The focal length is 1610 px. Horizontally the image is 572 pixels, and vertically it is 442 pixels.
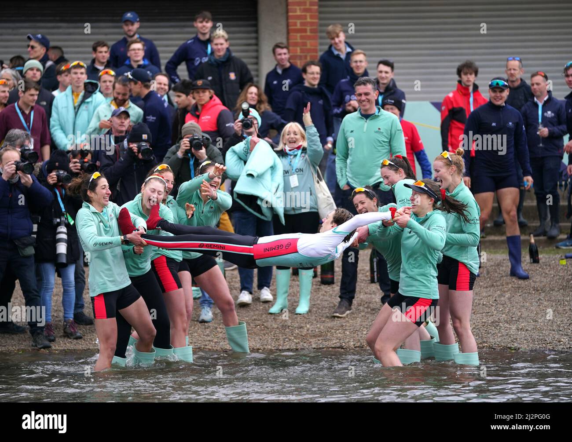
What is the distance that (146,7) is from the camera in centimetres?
3197

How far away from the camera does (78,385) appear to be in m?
13.7

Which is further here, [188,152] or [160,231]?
[188,152]

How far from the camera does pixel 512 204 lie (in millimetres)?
20266

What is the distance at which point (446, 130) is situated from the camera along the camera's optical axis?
2345 cm

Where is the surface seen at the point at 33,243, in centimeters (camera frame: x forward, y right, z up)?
(1758, -276, -24)

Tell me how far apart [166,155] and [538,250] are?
776 cm

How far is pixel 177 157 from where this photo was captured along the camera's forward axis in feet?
58.7

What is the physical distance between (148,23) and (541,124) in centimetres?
1037

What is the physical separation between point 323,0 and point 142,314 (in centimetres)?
1806

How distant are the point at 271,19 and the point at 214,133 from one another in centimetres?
1091

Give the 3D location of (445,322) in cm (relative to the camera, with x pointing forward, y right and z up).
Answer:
(1467, 145, -92)

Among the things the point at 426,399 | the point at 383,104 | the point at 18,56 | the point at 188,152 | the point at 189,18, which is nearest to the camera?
the point at 426,399

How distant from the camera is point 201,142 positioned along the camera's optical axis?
17391mm

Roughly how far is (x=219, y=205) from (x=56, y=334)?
3377 millimetres

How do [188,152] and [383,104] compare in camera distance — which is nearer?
[188,152]

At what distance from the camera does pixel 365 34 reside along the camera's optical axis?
1244 inches

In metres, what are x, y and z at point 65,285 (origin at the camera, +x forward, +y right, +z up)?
(18.09, -2.47, -0.73)

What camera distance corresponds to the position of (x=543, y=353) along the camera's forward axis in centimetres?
1609

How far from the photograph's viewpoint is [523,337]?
675 inches

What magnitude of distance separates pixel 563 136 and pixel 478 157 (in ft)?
18.0

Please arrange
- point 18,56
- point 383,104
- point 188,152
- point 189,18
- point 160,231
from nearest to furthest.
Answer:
1. point 160,231
2. point 188,152
3. point 383,104
4. point 18,56
5. point 189,18

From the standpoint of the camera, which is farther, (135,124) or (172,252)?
(135,124)
